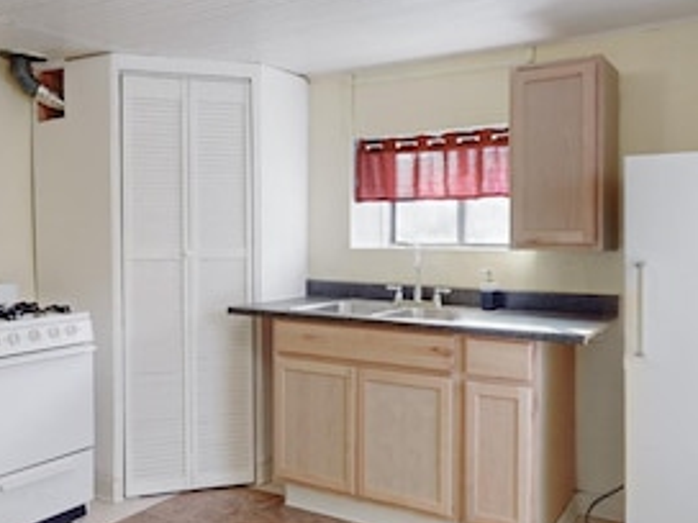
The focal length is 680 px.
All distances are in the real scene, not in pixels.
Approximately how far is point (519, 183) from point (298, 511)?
193cm

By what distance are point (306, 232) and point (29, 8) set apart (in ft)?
6.42

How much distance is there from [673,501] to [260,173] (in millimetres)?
2467

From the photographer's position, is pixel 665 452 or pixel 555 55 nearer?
pixel 665 452

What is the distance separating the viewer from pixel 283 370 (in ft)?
11.2

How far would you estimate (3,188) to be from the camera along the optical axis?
11.8 feet

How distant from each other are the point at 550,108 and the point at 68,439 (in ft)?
8.83

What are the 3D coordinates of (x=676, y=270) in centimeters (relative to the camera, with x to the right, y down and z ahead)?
(115, 3, 248)

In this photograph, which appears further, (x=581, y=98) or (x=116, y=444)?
(x=116, y=444)

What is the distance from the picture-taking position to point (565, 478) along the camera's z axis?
3.23 m

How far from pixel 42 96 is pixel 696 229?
10.6 ft

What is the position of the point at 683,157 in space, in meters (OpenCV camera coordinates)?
(1.17, -0.37, 2.45)

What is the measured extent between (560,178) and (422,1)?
0.97m

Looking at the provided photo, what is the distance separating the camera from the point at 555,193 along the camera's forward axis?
3.02m

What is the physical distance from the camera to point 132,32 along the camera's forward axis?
3.15m

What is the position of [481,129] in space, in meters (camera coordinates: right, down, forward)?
(0.69, -0.71, 3.61)

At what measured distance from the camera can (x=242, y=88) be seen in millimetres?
3736

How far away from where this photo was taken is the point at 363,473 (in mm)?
3220

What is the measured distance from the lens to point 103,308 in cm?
349

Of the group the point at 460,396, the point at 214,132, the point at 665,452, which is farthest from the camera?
the point at 214,132

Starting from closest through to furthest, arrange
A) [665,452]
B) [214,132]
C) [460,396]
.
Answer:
[665,452] < [460,396] < [214,132]

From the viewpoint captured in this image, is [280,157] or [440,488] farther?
[280,157]

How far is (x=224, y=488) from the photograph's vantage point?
371 centimetres
